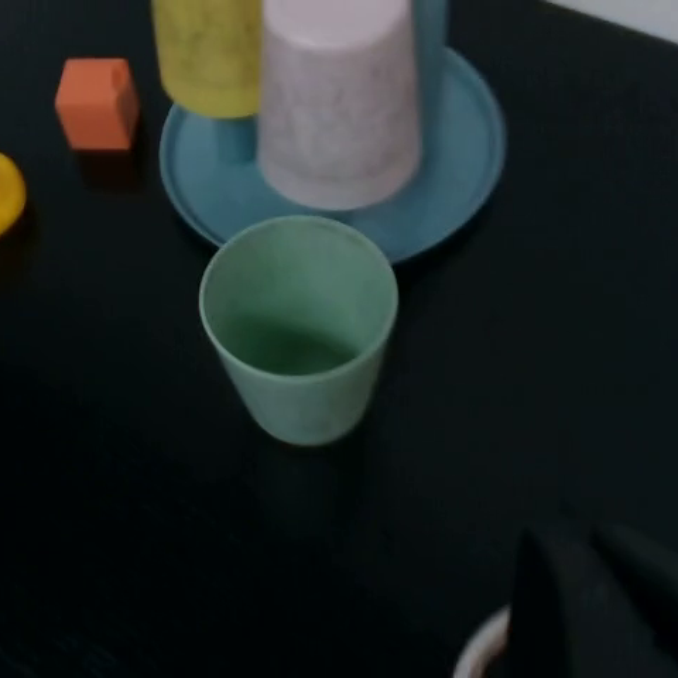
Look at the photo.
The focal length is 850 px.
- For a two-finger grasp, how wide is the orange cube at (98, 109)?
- Around 5.3 centimeters
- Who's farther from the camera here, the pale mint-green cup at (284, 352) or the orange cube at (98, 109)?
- The orange cube
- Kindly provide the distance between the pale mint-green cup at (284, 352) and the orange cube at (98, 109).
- Around 18.8 centimeters
